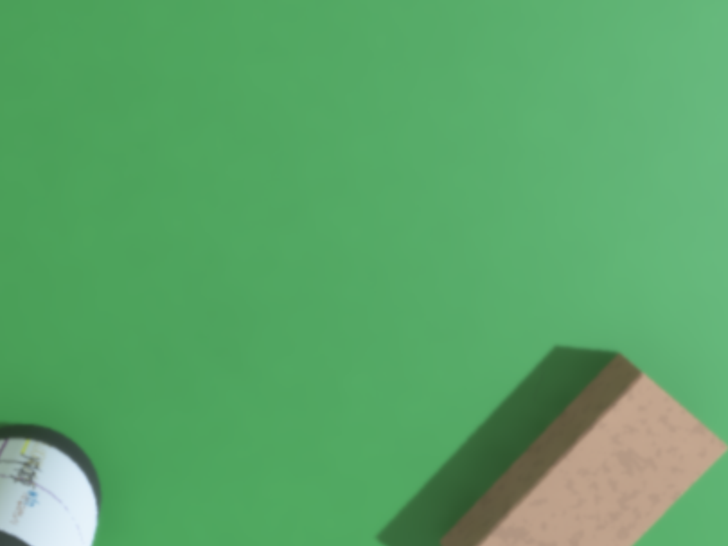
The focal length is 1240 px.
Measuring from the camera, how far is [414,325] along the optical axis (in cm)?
39.8

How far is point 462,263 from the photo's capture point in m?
0.395

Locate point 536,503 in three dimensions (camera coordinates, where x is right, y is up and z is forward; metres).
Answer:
(0.052, -0.070, 0.389)

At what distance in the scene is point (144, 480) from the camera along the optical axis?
0.400 metres

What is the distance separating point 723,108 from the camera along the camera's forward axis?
1.289ft

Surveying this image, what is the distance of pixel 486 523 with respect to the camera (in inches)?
15.57

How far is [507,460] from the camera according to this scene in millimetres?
410

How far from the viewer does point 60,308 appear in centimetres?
38.5

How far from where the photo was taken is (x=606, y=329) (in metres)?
0.404

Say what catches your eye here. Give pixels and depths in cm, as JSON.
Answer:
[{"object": "box", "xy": [579, 496], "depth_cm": 38.9}]

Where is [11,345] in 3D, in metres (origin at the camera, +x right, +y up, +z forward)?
(-0.112, -0.023, 0.386)
